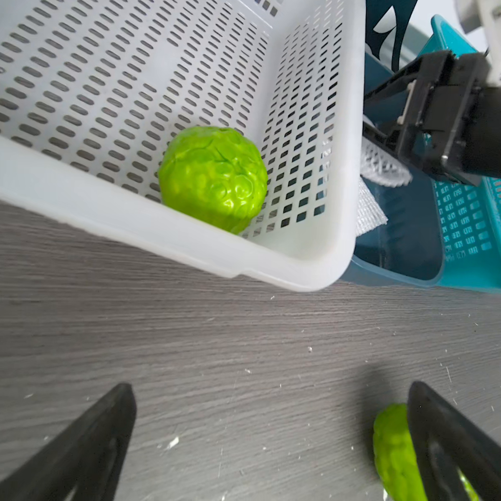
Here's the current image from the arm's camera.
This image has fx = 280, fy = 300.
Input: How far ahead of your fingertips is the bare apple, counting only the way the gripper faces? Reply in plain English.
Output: Looking down the gripper's axis, the fingertips are behind the bare apple by 9.3 cm.
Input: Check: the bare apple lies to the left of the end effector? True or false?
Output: true
